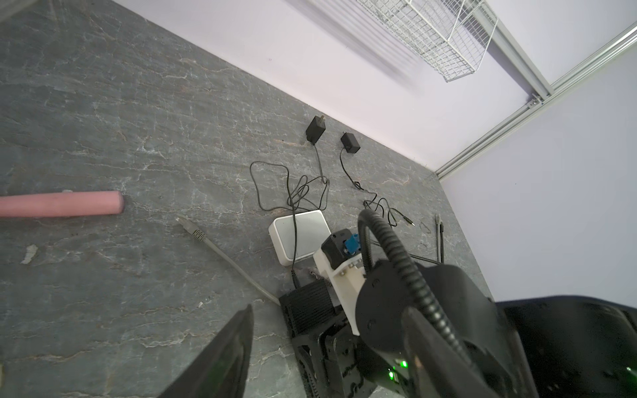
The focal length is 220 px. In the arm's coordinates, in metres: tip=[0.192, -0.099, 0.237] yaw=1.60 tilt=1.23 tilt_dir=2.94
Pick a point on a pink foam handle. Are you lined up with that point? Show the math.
Pink foam handle: pixel (67, 203)
Where the gripper would land if lowered straight down: (203, 370)
Error right in the picture ≈ -0.174 m
Error up in the picture ≈ 0.123 m
Picture right, in the arm's axes = (cos(yaw), sin(yaw)) = (cos(1.60), sin(1.60)) = (-0.029, 1.000)
Picture up, in the arm's axes = (-sin(yaw), cos(yaw)) = (-1.000, -0.029)
Move = error right * picture right + error up * picture up = -0.174 * (-0.029, 1.000) + 0.123 * (-1.000, -0.029) = (-0.118, -0.178) m
Target = tip + move = (0.192, -0.099) + (-0.118, -0.178) = (0.074, -0.277) m
Distance to move = sqrt((-0.118)^2 + (-0.178)^2) = 0.214 m
Lined up (within 0.02 m)? 0.214 >= 0.02, so no
